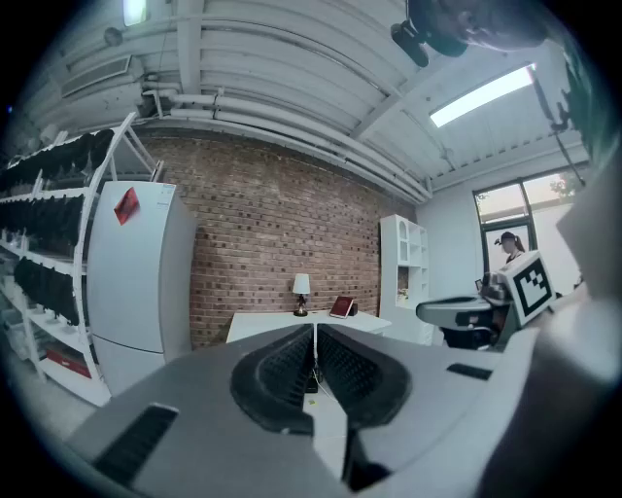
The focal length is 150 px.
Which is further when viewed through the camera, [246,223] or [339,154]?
[339,154]

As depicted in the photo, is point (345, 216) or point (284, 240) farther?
point (345, 216)

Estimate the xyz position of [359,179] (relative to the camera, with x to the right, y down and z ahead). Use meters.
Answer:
(0.650, -1.006, 1.888)

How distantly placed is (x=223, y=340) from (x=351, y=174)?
238.0 centimetres

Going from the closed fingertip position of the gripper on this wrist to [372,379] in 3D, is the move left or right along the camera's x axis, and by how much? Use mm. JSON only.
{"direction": "right", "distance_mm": 20}

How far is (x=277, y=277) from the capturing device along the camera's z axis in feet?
4.266

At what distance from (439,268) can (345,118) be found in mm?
2699

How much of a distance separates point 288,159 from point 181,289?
156.1 cm

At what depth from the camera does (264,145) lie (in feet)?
4.401

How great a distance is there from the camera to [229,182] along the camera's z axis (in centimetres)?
117.3

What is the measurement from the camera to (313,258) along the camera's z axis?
147.2cm

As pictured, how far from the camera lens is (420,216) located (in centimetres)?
245.0

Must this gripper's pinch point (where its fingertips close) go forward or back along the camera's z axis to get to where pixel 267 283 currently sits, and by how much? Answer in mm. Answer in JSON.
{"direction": "forward", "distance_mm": 1147}

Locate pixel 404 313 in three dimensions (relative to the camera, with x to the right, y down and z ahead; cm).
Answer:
(104.5, 71.6, 143.1)

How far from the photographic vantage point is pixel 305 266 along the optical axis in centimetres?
142.9

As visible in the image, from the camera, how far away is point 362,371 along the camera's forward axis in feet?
0.200

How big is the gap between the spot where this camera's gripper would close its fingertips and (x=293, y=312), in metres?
1.254

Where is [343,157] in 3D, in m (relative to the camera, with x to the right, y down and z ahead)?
(0.374, -1.146, 1.587)

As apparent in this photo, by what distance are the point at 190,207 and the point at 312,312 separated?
1.458m

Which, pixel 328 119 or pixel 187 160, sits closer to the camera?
pixel 187 160

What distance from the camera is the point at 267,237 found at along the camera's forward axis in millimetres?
1295

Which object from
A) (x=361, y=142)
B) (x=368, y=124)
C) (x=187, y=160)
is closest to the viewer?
(x=187, y=160)

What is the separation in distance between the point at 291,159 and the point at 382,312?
7.114 ft

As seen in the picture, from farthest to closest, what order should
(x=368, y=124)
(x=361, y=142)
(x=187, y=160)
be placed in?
(x=361, y=142) → (x=368, y=124) → (x=187, y=160)

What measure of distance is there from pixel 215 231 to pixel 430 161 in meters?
3.053

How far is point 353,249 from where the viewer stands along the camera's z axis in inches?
67.27

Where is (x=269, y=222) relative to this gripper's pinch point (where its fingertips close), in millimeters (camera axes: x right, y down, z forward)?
(-409, -319, 1204)
